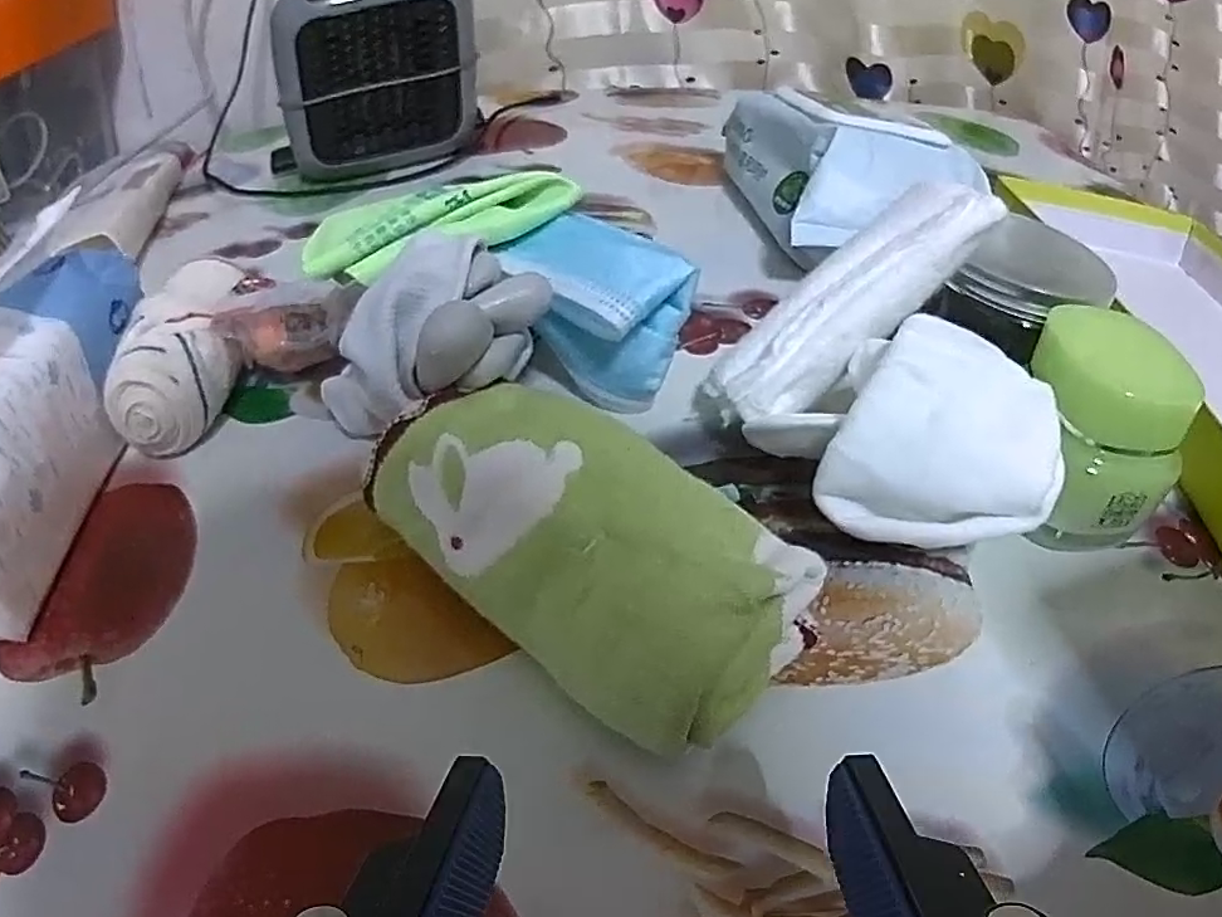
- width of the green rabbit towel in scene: 5.7 centimetres
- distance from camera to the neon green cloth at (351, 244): 21.3 centimetres
